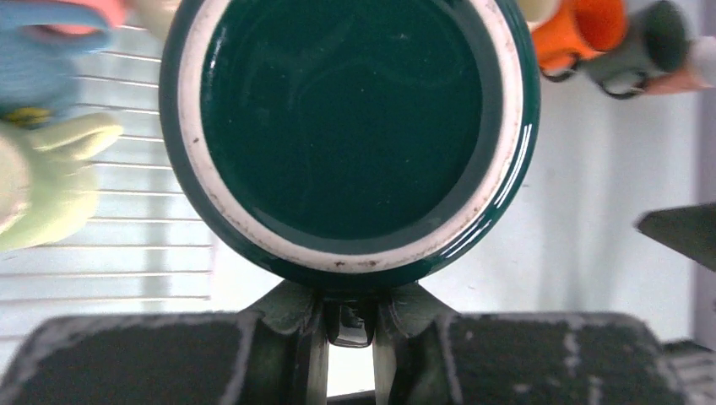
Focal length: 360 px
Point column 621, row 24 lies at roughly 43.4 centimeters from the camera.
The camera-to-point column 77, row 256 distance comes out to 33.4 centimeters.
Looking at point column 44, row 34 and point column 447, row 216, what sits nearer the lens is point column 447, row 216.
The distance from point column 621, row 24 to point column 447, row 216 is 50.6 centimeters.
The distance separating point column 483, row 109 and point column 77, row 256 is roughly 38.9 centimeters.
